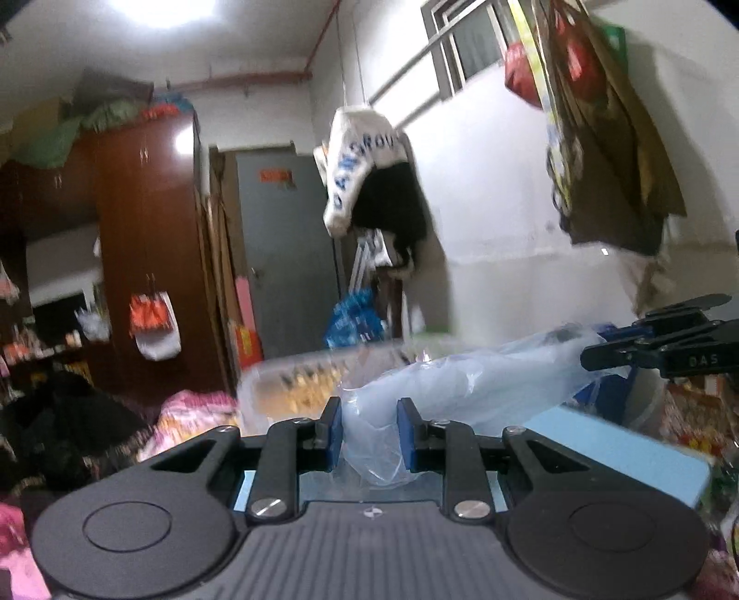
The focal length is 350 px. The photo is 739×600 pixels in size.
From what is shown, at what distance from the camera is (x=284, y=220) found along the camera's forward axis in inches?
102.90

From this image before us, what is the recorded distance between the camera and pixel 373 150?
1.389 m

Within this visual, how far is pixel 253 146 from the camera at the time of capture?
8.555ft

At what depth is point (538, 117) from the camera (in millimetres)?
797

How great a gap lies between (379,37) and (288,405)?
6.556ft

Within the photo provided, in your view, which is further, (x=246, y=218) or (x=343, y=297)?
(x=343, y=297)

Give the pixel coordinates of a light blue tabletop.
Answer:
[614,448]

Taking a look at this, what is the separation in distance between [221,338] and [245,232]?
842mm

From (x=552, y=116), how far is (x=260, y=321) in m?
2.480

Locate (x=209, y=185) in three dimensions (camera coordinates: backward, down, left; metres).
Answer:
(-2.504, -1.204, 1.338)

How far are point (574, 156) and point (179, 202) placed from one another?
7.686ft

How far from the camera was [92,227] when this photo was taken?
2.091 m

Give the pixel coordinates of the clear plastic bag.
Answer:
[466,393]

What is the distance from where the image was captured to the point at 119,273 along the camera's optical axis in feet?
6.297

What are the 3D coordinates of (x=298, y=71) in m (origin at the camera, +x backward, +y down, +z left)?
(-2.473, -2.362, 0.648)

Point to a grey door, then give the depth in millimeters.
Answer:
[281,240], 2631 millimeters

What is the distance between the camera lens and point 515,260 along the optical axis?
1.047 m

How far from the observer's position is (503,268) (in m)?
1.106

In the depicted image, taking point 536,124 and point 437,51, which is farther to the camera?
point 437,51
